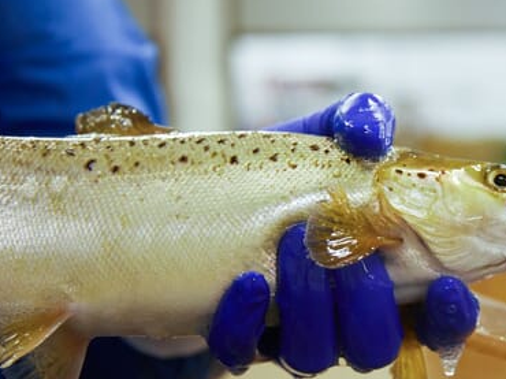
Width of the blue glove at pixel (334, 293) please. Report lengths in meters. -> 0.107 m
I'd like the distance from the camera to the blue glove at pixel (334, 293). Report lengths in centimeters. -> 61.0 cm
